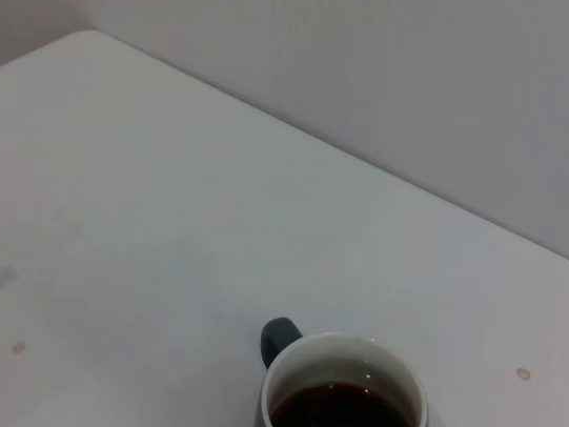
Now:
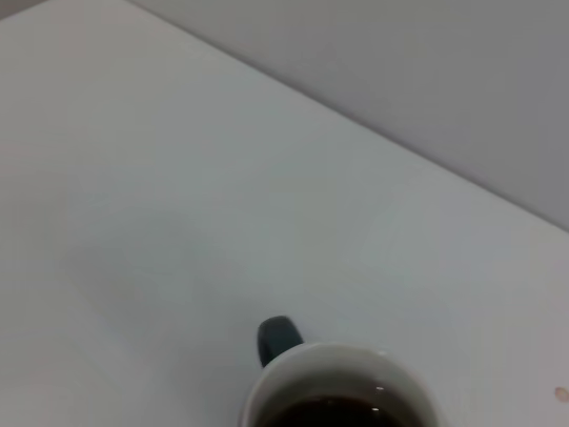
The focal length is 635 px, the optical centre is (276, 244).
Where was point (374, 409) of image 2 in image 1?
[366, 391]
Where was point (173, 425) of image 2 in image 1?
[191, 419]
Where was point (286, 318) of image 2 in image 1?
[286, 318]
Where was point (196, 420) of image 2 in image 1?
[211, 413]
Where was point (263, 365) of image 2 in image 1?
[268, 362]
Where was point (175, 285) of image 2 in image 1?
[182, 299]
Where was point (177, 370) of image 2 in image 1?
[191, 372]
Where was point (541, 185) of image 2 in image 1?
[495, 197]
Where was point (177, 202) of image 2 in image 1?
[177, 226]
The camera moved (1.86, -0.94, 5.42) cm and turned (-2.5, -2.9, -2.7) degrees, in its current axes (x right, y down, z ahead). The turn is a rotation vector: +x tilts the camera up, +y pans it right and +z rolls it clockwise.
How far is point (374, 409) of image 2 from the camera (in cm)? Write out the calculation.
In image 1: (366, 391)
Lens distortion: small
Without the rotation = (366, 391) rotated by (2.5, 2.9, 2.7) degrees = (392, 368)
Disparity in y = 368 − 409 = -41 px
Pixels from centre = 368 − 244 = 124 px
Depth = (focal length × move down − pixels from centre × move ahead) ÷ disparity = (635 × (-0.94) − 124 × 5.42) ÷ (-41) = (-596.9 − 672.08) ÷ (-41) = -1268.98 ÷ (-41) = 31.0 cm
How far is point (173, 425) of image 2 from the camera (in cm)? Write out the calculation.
In image 1: (191, 419)
Lens distortion: small
Without the rotation = (191, 419) rotated by (2.5, 2.9, 2.7) degrees = (217, 385)
Disparity in x = 217 − 173 = 44 px
Pixels from centre = 217 − 276 = -59 px
Depth = (focal length × move right − pixels from centre × move ahead) ÷ disparity = (635 × 1.86 − (-59) × 5.42) ÷ 44 = (1181.1 − (-319.78)) ÷ 44 = 1500.88 ÷ 44 = 34.1 cm
